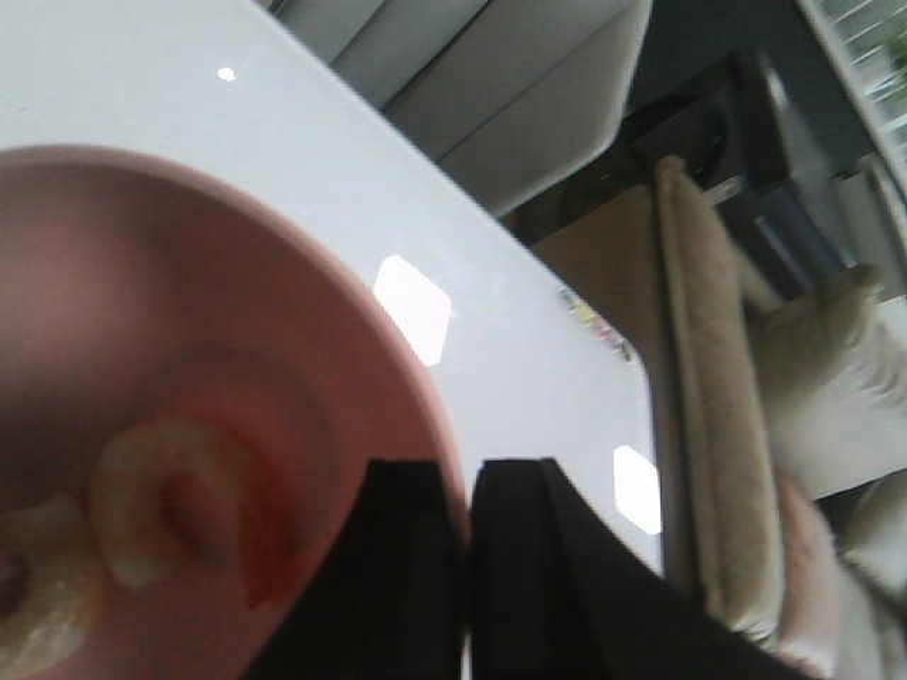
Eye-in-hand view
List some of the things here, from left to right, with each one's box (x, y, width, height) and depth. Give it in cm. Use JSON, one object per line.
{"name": "shrimp", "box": [0, 494, 105, 186], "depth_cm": 16.1}
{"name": "shrimp", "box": [89, 418, 202, 190], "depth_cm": 16.7}
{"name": "white chair", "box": [278, 0, 374, 215], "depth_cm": 104.6}

